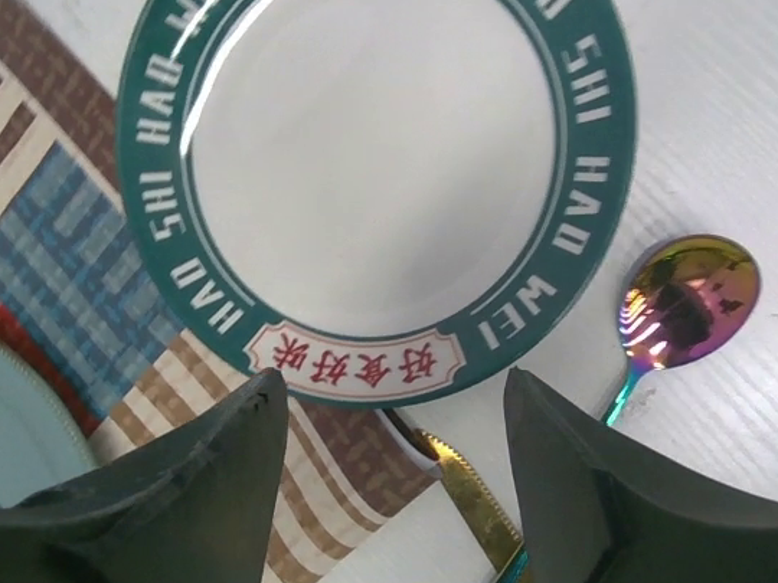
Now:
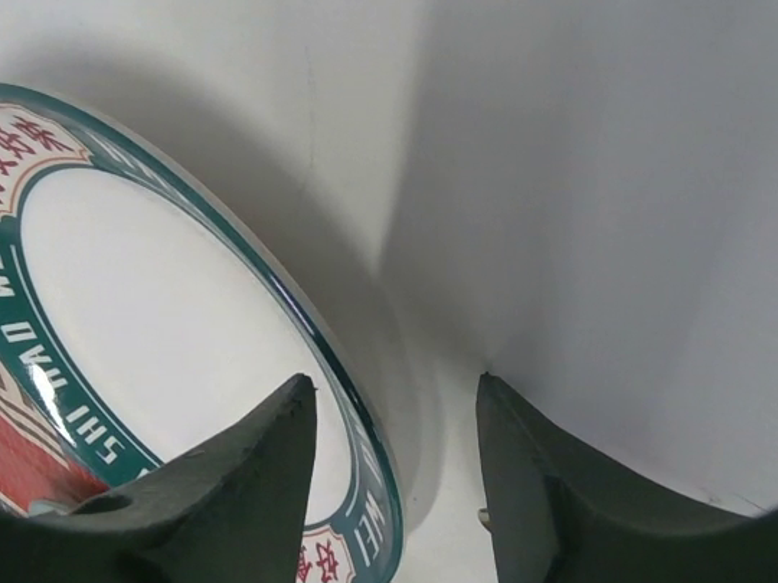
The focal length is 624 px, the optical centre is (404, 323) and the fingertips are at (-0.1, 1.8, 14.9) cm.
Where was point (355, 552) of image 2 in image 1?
[472, 343]
